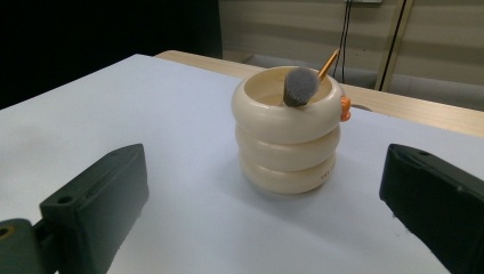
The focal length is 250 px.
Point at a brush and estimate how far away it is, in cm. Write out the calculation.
Pixel: (300, 85)
Edges: (294, 106), (305, 69)
Size in pixels = sqrt((305 - 294)^2 + (106 - 69)^2) = 39 px
Real size ≈ 2.7 cm
Depth = focal length * real size / size in pixels = 250 * 2.7 / 39 = 17.3 cm
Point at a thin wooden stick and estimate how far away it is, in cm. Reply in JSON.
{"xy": [329, 63], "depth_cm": 22.6}
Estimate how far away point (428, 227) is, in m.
0.072
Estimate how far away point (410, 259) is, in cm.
18.9
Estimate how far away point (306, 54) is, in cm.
151.1
